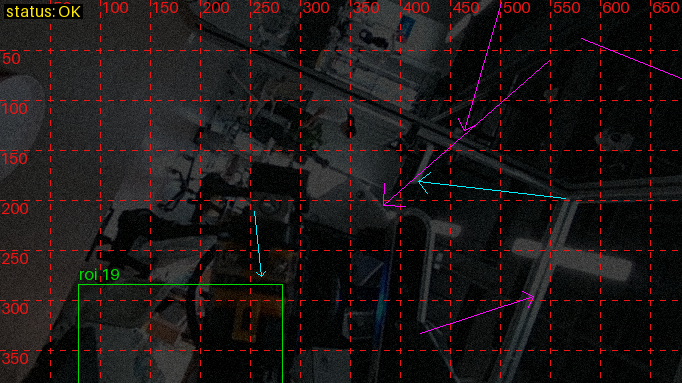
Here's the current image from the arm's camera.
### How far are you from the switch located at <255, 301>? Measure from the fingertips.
11.7 cm.

